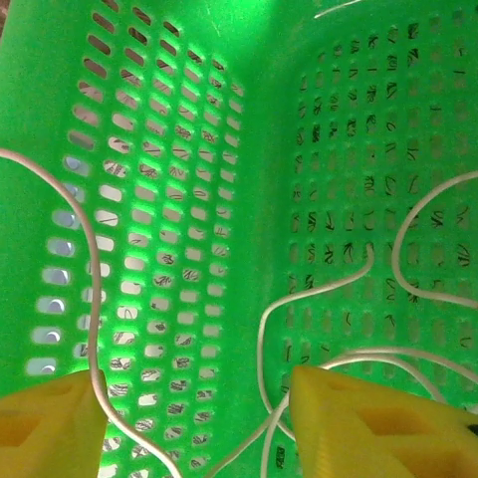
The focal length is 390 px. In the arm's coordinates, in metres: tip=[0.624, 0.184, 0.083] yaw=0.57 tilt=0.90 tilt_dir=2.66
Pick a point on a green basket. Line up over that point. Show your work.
Green basket: at (241, 143)
Going straight down, the gripper lands at: (277, 378)
Gap right in the image ≈ -0.001 m
Gap up in the image ≈ 0.085 m
Image right, in the arm's axes = (cos(yaw), sin(yaw)) = (cos(0.57), sin(0.57)) = (0.842, 0.540)
Image up, in the arm's axes = (-sin(yaw), cos(yaw)) = (-0.540, 0.842)
Move = gap right × image right + gap up × image up = -0.001 × (0.842, 0.540) + 0.085 × (-0.540, 0.842) = (-0.047, 0.071) m
Goal = tip + move = (0.624, 0.184) + (-0.047, 0.071) = (0.577, 0.255) m
Distance to move = √((-0.047)² + 0.071²) = 0.085 m
Already lined up (within 0.02 m)? 0.085 ≥ 0.02, so no
